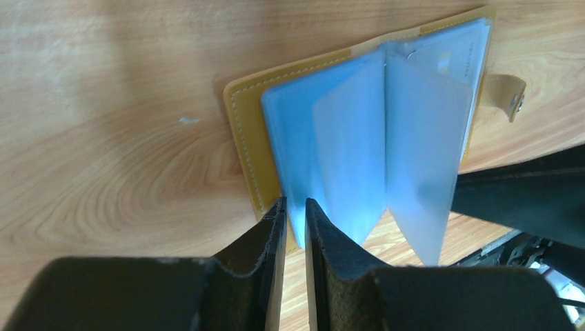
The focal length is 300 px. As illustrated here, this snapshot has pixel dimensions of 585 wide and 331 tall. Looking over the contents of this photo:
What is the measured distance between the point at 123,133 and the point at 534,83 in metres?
0.27

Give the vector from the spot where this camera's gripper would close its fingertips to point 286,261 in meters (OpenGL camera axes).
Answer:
(-0.005, -0.038, -0.029)

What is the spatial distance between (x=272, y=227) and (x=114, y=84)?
7.1 centimetres

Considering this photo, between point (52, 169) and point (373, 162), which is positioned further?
point (373, 162)

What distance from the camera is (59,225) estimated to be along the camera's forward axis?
110 mm

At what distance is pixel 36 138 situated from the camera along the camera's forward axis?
0.10 meters

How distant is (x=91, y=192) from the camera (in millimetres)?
110

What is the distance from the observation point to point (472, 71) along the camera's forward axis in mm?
166

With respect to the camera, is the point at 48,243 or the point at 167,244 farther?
the point at 167,244

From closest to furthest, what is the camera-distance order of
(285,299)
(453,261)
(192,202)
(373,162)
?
(192,202)
(373,162)
(285,299)
(453,261)

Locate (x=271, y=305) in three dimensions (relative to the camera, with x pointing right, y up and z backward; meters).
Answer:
(-0.006, -0.030, -0.066)

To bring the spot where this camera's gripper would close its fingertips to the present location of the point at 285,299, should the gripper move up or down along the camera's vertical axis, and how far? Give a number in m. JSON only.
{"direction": "down", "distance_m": 0.069}

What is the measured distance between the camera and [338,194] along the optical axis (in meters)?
0.15

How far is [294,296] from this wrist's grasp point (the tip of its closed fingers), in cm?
8.3

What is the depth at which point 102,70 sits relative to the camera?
9.5cm

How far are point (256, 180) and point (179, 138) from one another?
3.8 centimetres

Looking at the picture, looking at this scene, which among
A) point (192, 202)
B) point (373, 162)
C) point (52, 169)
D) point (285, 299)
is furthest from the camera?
point (285, 299)

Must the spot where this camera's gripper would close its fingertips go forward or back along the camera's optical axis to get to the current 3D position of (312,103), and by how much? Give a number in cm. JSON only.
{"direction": "back", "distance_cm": 2.2}

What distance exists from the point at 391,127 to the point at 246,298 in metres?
0.12

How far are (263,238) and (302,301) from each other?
5.24 inches

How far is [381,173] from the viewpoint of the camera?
0.16 m

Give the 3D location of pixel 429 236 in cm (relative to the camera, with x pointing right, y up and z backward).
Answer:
(6.1, -3.2, -13.7)

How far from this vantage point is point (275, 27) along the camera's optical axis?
11.5 centimetres

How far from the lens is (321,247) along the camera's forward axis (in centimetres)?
8.6

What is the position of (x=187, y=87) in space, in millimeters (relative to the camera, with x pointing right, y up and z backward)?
(-41, 30, -110)

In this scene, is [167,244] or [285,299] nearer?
[167,244]

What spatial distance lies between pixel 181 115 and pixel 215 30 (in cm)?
3.3
